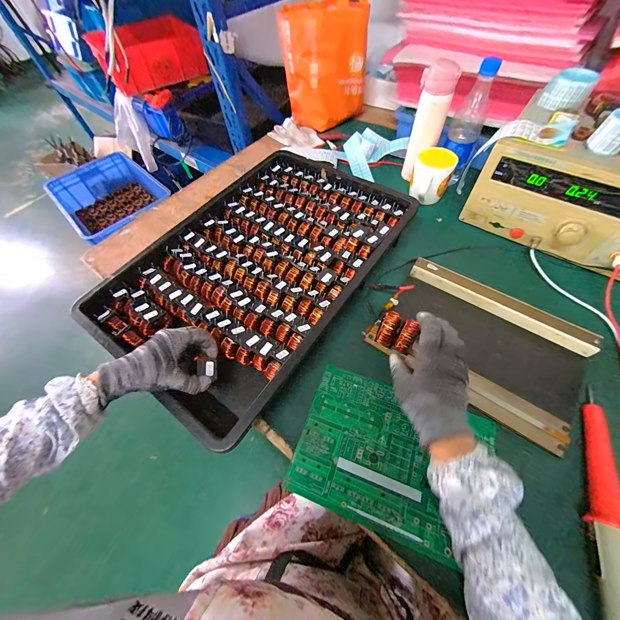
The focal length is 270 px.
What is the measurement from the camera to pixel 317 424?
0.407 m

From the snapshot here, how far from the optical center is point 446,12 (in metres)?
0.647

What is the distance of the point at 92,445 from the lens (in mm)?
1045

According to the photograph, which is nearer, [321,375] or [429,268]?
[321,375]

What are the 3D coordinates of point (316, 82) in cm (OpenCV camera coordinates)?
(1.7, -62.5, 74.7)

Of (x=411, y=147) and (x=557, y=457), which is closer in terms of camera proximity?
(x=557, y=457)

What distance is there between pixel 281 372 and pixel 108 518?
3.519 ft

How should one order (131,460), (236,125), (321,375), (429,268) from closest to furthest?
(321,375)
(429,268)
(236,125)
(131,460)

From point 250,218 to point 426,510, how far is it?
564mm

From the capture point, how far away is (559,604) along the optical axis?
23.1cm

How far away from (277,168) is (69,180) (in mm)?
1373

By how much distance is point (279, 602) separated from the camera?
23.7cm

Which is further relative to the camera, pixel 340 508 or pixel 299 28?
pixel 299 28

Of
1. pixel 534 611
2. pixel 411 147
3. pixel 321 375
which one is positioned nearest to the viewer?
pixel 534 611

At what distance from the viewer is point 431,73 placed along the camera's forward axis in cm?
52.2

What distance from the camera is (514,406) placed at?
1.292 feet

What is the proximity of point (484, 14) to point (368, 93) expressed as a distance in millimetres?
338

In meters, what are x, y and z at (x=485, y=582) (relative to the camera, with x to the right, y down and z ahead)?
(0.161, 0.250, 0.249)

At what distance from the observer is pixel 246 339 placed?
42.2 cm

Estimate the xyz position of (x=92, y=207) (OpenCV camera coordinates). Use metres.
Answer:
(-1.180, -0.554, 1.473)

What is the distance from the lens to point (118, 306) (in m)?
0.472

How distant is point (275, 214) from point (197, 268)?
7.89 inches

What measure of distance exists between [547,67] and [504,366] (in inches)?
27.39
